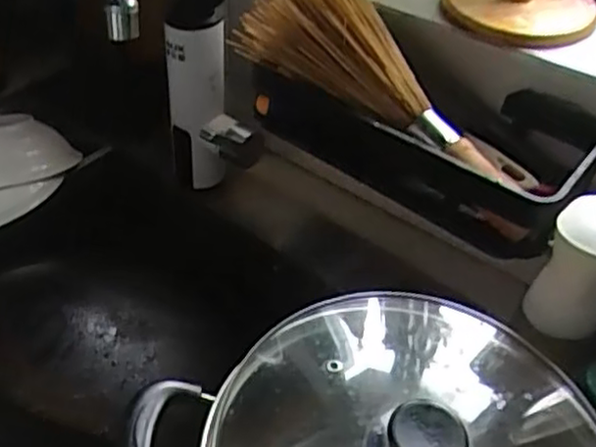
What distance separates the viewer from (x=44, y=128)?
2.680 feet

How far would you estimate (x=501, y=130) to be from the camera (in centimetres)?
65.5

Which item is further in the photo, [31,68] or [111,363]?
[31,68]

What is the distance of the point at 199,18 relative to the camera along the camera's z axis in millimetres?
655

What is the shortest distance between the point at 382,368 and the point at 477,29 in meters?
0.29

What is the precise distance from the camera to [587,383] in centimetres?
51.9

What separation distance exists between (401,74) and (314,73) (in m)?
0.07

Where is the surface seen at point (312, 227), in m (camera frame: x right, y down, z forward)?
(0.014, 0.004, 0.791)

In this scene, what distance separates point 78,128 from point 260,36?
41.0 cm

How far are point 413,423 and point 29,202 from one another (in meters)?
0.53

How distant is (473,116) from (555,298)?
213 mm

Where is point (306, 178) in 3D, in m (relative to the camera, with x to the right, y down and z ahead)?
(0.007, -0.049, 0.751)

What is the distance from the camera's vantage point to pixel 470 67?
63.0 centimetres

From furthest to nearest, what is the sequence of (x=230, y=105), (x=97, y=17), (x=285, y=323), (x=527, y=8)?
(x=97, y=17) → (x=230, y=105) → (x=527, y=8) → (x=285, y=323)

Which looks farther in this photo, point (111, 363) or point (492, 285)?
point (492, 285)

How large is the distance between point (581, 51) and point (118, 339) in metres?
0.47

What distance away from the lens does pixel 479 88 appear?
0.65 m

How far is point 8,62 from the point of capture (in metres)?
0.89

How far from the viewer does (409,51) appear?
64.4 centimetres

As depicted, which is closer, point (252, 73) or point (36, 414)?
point (36, 414)

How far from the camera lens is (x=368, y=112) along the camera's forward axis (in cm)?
59.8

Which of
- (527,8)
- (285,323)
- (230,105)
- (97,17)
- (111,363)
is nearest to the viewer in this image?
(285,323)

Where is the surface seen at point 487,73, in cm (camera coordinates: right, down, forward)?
(16.4, -13.4, 62.6)
